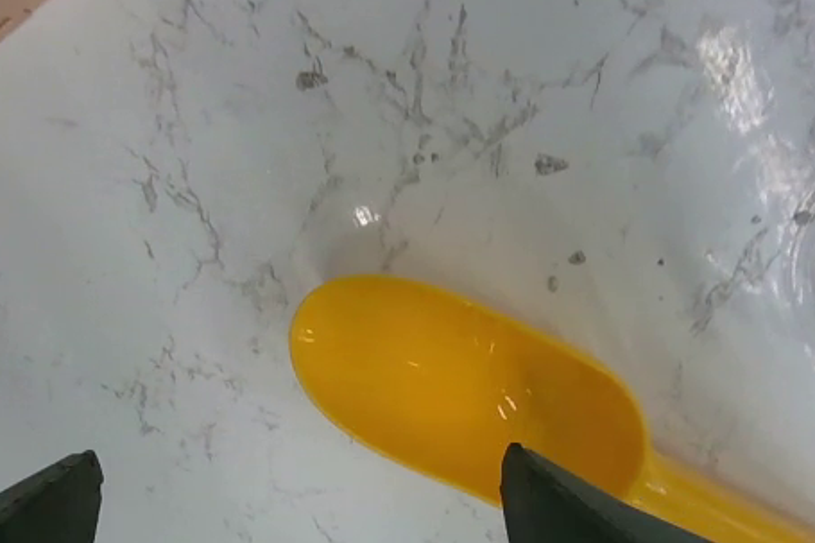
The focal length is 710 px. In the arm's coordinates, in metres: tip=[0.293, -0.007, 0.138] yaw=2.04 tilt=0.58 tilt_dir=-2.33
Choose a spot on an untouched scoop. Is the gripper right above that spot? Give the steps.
Untouched scoop: at (466, 391)
Spot straight below the gripper: (354, 354)
Error right in the image ≈ 0.036 m
Error up in the image ≈ -0.018 m
Image right, in the arm's axes = (cos(yaw), sin(yaw)) = (cos(2.04), sin(2.04)) = (-0.452, 0.892)
Image up, in the arm's axes = (-sin(yaw), cos(yaw)) = (-0.892, -0.452)
Move = error right * image right + error up * image up = 0.036 * (-0.452, 0.892) + (-0.018) * (-0.892, -0.452) = (0.000, 0.040) m
Goal = tip + move = (0.293, -0.007) + (0.000, 0.040) = (0.293, 0.033) m
Length of the move = sqrt(0.000^2 + 0.040^2) = 0.040 m
Lined up (within 0.02 m)? 0.040 >= 0.02, so no
